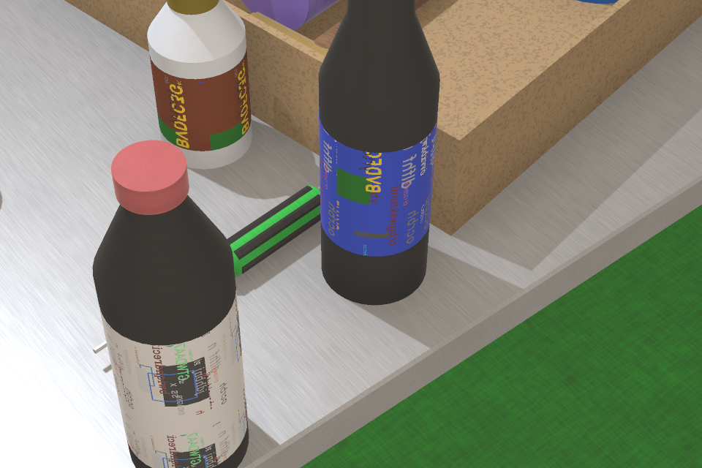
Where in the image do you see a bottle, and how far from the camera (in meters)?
(170, 317), 0.538 meters

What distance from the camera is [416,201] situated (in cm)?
66.9

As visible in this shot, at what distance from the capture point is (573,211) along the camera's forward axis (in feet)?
2.518

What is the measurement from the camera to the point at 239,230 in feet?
2.414

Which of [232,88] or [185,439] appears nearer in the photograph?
[185,439]

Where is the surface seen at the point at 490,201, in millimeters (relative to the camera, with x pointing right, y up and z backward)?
(83, 19, -773)

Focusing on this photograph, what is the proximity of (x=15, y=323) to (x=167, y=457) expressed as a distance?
0.145 meters

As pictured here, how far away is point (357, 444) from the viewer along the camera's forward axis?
162.4 centimetres

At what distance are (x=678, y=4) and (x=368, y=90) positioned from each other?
1.092 feet

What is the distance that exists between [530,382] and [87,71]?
0.980 metres

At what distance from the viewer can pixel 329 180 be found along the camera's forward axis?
0.664 metres

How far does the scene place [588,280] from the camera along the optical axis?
1816 mm

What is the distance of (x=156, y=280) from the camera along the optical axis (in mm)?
531

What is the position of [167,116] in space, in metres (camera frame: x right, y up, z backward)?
(-0.109, 0.070, -0.769)

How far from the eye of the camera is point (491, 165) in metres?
0.749

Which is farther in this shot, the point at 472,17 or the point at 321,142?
the point at 472,17

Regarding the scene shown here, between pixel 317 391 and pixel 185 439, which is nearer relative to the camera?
pixel 185 439

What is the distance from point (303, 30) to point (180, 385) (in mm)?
374
